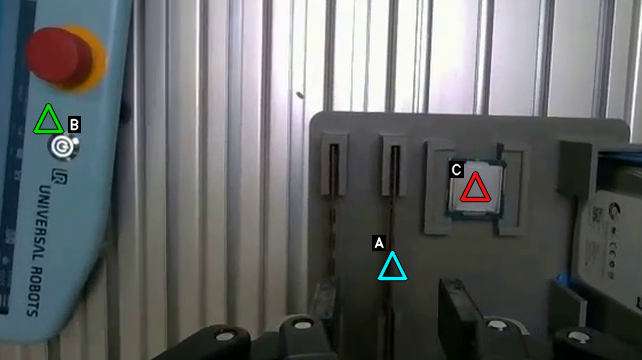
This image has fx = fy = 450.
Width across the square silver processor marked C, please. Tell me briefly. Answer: About 3.3 cm across.
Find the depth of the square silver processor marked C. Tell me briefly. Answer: Estimated at 27.8 cm.
